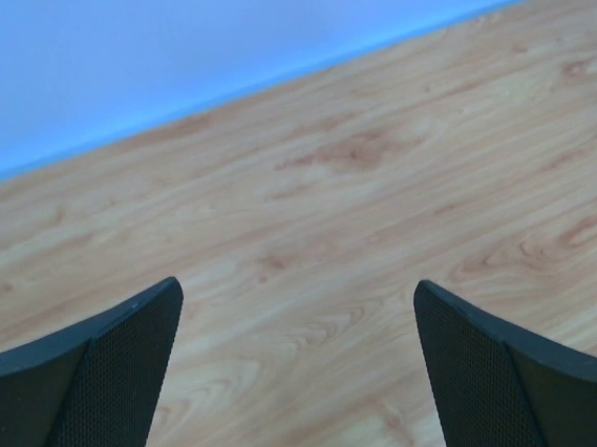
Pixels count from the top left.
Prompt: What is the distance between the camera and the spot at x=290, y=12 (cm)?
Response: 49.8 cm

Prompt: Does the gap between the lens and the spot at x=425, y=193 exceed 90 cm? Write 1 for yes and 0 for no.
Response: 0

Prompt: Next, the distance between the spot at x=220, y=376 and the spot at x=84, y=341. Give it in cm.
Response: 27.7 cm

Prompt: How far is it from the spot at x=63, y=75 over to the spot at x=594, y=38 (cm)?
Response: 66.3 cm

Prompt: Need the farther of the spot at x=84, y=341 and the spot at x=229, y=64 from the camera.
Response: the spot at x=229, y=64

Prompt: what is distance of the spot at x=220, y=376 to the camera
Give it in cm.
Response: 34.4 cm

